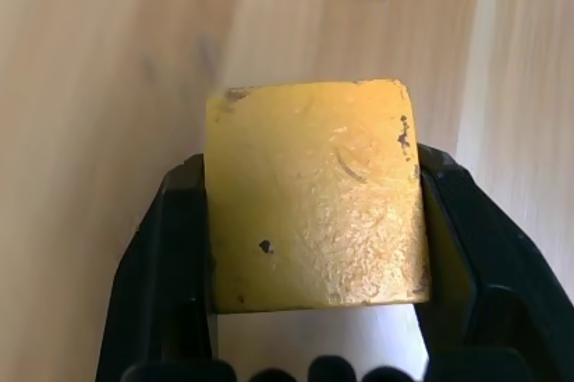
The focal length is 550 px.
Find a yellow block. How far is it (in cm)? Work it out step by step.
Location: (314, 193)
Opposite edges: (307, 84), (322, 308)
Span in pixels = √((322 - 307)² + (308 - 84)²) = 225 px
Real span ≈ 4.3 cm
Depth = focal length × real span / span in pixels = 550 × 4.3 / 225 = 10.5 cm
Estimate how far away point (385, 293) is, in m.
0.10
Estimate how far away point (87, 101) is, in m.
0.20
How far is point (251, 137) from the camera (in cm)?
10.9
